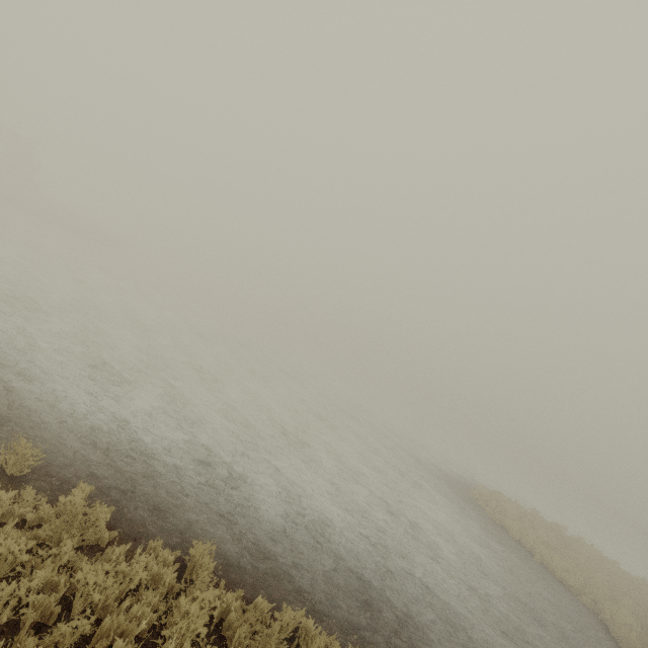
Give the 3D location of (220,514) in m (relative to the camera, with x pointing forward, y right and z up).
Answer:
(7.19, -2.30, -4.23)

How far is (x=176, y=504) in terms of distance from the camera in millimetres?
6789

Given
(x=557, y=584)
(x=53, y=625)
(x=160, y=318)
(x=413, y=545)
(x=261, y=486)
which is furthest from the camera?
(x=160, y=318)

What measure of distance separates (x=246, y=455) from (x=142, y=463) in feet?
11.6

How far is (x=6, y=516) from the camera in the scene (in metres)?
4.68

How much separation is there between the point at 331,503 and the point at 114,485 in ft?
20.8

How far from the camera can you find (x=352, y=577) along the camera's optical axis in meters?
7.54

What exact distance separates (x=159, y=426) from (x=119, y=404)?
4.27 ft

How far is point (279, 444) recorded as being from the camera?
12.4 meters

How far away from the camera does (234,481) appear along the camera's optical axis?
8.67 meters

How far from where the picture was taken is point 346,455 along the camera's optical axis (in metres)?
15.2

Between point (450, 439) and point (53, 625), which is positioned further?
point (450, 439)

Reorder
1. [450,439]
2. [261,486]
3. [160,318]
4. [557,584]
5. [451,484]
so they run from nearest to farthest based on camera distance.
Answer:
[261,486]
[557,584]
[451,484]
[160,318]
[450,439]

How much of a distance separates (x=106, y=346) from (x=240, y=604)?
10832 mm

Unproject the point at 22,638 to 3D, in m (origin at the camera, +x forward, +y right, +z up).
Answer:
(3.50, -3.25, -3.39)

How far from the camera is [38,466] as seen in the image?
5.90m

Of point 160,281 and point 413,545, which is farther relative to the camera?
point 160,281

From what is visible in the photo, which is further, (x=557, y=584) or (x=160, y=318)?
(x=160, y=318)

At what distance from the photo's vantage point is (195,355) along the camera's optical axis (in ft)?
57.7

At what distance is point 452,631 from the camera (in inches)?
299
